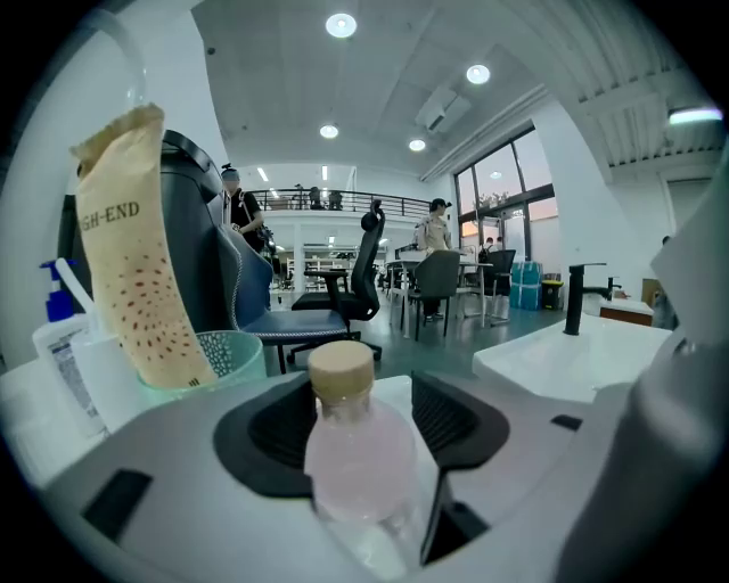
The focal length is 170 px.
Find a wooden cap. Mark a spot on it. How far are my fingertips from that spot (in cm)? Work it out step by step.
Where the fingertips would meet: pixel (377, 369), depth ≈ 11.0 cm
Wooden cap: pixel (340, 367), depth ≈ 6.9 cm
Ahead = object depth - fingertip depth = 6.9 - 11.0 = -4.1 cm
Right of the fingertips ≈ -1.9 cm
Down from the fingertips ≈ -2.1 cm
Straight-line distance = √(ahead² + right² + down²) = √((-4.1)² + (-1.9)² + (-2.1)²) = 5.0 cm
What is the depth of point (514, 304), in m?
2.610
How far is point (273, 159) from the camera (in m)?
4.040
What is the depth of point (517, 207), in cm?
315.6
